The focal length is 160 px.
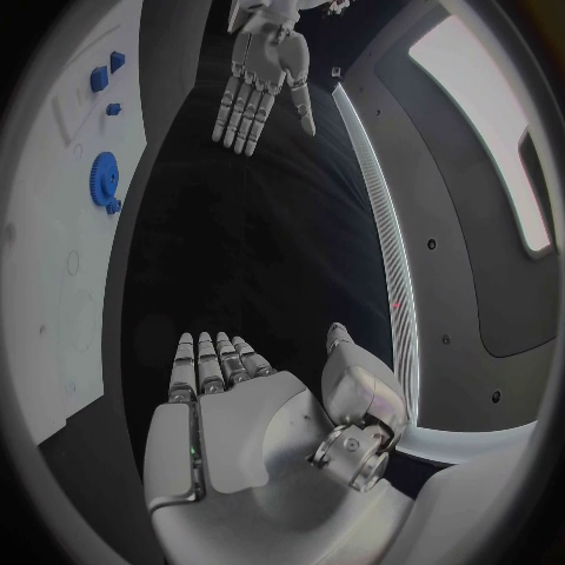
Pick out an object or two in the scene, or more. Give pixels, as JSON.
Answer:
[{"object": "gear", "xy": [104, 179]}]

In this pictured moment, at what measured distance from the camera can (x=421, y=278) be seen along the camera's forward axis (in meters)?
0.938
